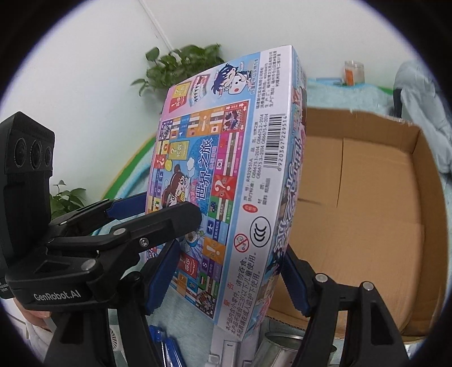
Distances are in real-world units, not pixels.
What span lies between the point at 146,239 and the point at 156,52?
104.5cm

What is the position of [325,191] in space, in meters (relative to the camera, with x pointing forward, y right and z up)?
(0.258, 0.165, 0.005)

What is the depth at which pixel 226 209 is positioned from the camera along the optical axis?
97mm

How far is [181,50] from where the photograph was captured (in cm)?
61.9

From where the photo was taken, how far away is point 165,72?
66.0cm

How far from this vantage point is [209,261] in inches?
4.11

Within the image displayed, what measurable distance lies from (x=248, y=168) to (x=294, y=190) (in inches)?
1.12

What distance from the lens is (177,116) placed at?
5.23 inches

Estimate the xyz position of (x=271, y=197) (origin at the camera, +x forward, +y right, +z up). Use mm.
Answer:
(81, 21, -1)

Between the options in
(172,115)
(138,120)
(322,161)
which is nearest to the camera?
(172,115)

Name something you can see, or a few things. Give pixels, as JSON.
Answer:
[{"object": "metal can", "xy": [282, 347]}]

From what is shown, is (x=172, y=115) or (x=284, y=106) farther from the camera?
(x=172, y=115)

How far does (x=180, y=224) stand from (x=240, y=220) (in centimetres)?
3.5

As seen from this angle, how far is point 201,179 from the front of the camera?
0.362 feet

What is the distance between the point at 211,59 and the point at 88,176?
806 millimetres

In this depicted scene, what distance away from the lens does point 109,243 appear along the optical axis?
65 mm

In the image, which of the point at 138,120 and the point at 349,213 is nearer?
the point at 349,213

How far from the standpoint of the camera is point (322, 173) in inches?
11.06
